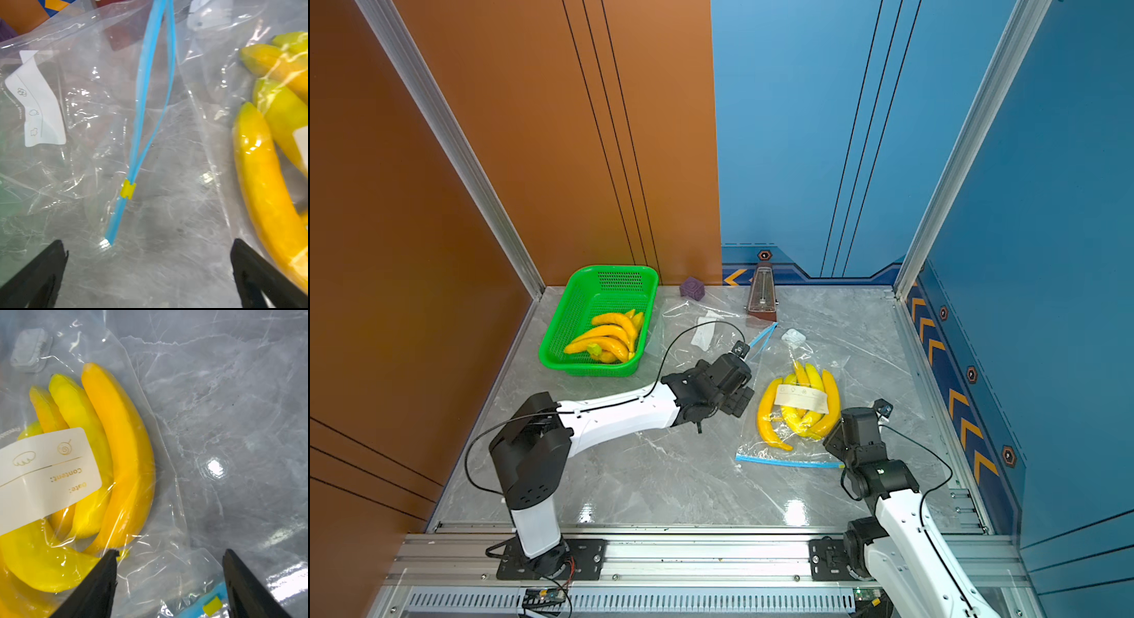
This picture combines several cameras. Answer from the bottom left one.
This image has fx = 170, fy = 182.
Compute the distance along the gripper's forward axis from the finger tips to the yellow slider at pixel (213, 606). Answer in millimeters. 10
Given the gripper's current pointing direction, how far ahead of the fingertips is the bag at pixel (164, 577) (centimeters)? 3.1
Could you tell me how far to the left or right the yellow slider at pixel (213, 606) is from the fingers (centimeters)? 3.2 right
